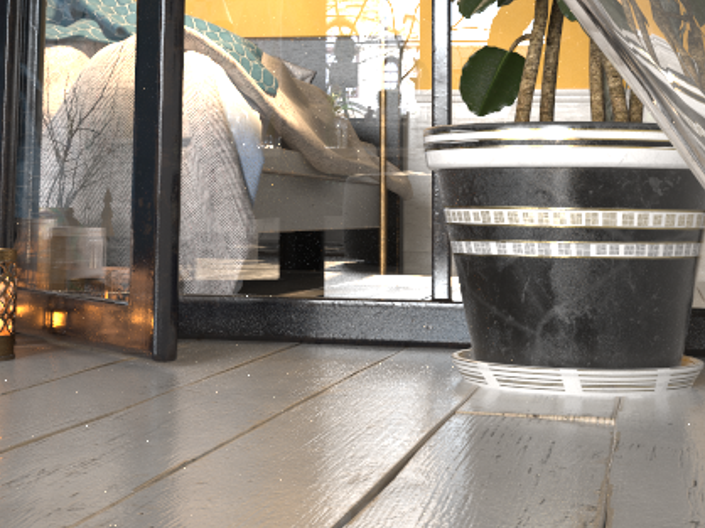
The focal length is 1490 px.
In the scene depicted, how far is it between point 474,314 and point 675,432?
39 cm

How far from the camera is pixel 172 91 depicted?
185cm

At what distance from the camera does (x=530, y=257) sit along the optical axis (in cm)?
168

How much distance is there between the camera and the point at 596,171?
1.64 meters

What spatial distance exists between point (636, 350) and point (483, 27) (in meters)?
0.69

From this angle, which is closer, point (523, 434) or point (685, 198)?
point (523, 434)

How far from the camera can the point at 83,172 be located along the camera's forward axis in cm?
208

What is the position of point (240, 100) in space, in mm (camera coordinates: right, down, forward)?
(-172, -250, 2287)

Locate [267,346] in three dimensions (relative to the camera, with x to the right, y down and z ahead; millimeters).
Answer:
(-123, 116, 2196)

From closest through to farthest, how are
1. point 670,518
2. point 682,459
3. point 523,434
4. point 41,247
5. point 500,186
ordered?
point 670,518 → point 682,459 → point 523,434 → point 500,186 → point 41,247

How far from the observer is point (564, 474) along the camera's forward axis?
3.89 feet

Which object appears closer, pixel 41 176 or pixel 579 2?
pixel 579 2

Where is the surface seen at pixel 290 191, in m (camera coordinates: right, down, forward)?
(-0.09, -0.11, 2.28)

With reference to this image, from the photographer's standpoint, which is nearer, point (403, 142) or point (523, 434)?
point (523, 434)

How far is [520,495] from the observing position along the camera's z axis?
1086 millimetres

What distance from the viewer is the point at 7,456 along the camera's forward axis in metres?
1.21

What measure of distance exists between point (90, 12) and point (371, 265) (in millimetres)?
564

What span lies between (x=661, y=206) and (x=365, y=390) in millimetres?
384

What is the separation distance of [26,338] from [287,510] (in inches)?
53.7

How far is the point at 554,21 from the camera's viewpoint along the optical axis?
71.2 inches

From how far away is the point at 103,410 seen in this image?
1.49 meters

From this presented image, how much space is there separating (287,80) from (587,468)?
3.84 ft

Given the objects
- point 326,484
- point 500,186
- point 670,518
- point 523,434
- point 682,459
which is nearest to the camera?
point 670,518
